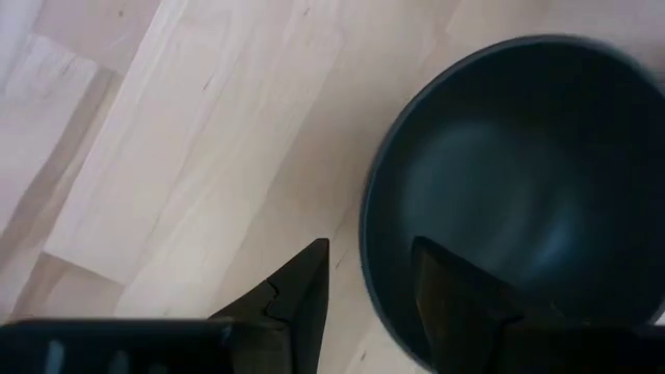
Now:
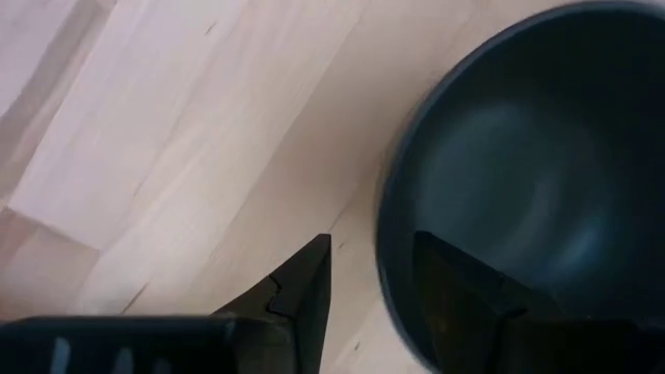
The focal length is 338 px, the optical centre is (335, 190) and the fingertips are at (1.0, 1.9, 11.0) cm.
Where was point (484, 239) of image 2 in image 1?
[467, 243]
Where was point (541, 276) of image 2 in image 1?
[523, 277]
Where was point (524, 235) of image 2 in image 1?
[504, 235]
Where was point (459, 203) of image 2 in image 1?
[440, 212]
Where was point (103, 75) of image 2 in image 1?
[118, 133]
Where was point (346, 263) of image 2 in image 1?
[343, 287]
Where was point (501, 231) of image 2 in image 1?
[482, 234]
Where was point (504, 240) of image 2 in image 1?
[486, 242]
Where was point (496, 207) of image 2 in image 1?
[475, 212]
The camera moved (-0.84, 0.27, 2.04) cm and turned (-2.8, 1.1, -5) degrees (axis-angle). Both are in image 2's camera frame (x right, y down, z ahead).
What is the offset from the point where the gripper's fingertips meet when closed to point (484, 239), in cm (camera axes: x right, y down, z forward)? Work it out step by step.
Match in image 1: (467, 243)
Lens distortion: small
Without the rotation = (467, 243) rotated by (2.8, -1.1, 5) degrees = (454, 237)
Parallax in x = 454 - 484 = -30 px
Pixels from centre = 454 - 335 = 119 px
Depth = (focal length * move right - pixels from centre * move ahead) / parallax = (338 * (-0.84) - 119 * 2.04) / (-30) = (-283.92 - 242.76) / (-30) = -526.68 / (-30) = 17.6 cm
Right of the camera = (x - centre x) * depth / focal length = (484 - 335) * 17.6 / 338 = 7.8 cm
Down from the camera = (y - centre y) * depth / focal length = (239 - 190) * 17.6 / 338 = 2.6 cm
From the fingertips = (right, down, depth) - fingertips = (7.8, 2.6, 17.6) - (1.0, 1.9, 11.0) = (6.8, 0.7, 6.6) cm
Between the fingers? no
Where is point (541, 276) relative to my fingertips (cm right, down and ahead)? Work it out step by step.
Match in image 1: (523, 277)
Lens distortion: small
Without the rotation = (523, 277) rotated by (2.8, -1.1, 5) degrees = (505, 274)
Parallax in x = 505 - 541 = -36 px
Pixels from centre = 505 - 335 = 170 px
Depth = (focal length * move right - pixels from centre * move ahead) / parallax = (338 * (-0.84) - 170 * 2.04) / (-36) = (-283.92 - 346.8) / (-36) = -630.72 / (-36) = 17.5 cm
Right of the camera = (x - centre x) * depth / focal length = (541 - 335) * 17.5 / 338 = 10.7 cm
Down from the camera = (y - centre y) * depth / focal length = (276 - 190) * 17.5 / 338 = 4.5 cm
From the fingertips = (right, down, depth) - fingertips = (10.7, 4.5, 17.5) - (1.0, 1.9, 11.0) = (9.7, 2.6, 6.5) cm
Between the fingers? no
